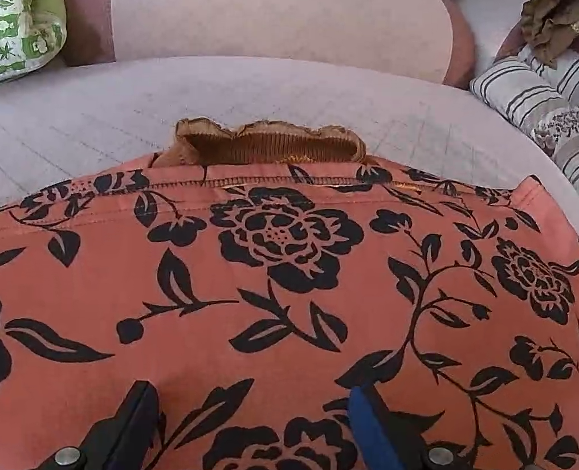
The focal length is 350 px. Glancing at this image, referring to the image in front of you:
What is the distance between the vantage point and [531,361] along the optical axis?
13.9cm

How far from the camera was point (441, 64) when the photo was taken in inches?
23.41

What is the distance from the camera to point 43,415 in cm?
8.6

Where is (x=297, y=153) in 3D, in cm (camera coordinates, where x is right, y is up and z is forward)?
(0.6, 5.7, 23.9)

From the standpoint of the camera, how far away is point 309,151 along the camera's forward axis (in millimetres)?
242

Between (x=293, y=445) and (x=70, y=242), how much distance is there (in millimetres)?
138

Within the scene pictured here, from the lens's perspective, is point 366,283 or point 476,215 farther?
point 476,215

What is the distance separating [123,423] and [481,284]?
0.183 meters

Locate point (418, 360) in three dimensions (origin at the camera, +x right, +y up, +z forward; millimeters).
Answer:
(54, -49, 131)

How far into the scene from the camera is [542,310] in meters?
0.169

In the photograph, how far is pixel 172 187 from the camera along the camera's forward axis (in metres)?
0.191

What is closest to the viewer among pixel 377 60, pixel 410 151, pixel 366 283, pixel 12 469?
pixel 12 469

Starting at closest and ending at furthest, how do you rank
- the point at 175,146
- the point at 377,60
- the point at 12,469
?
the point at 12,469
the point at 175,146
the point at 377,60

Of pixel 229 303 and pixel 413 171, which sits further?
pixel 413 171

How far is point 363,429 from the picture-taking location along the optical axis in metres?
0.094

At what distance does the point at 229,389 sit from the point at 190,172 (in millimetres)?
137

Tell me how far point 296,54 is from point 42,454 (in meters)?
0.600

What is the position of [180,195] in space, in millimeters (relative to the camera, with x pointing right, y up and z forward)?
(-59, 23, 187)

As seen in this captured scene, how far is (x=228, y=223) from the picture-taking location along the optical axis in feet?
0.573

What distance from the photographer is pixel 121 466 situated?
65mm

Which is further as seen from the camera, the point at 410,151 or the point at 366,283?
the point at 410,151

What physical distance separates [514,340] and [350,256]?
0.323 ft

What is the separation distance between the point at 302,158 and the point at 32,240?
0.579ft
